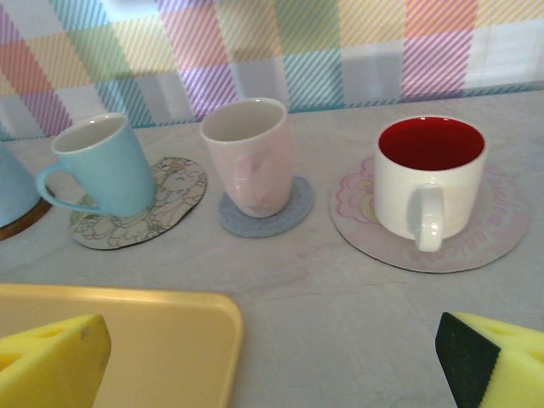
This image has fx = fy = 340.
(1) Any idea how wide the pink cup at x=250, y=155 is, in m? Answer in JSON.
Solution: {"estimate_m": 0.074}
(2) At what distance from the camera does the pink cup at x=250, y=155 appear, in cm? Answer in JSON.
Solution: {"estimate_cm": 28.0}
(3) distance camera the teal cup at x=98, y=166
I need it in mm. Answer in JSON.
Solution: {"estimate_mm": 343}
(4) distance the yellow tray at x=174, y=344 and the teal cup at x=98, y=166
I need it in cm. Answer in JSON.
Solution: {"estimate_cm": 19.8}
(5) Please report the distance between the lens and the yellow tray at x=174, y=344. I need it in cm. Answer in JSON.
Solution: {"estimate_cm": 26.5}
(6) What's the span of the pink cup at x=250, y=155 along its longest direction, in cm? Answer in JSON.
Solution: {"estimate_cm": 11.6}
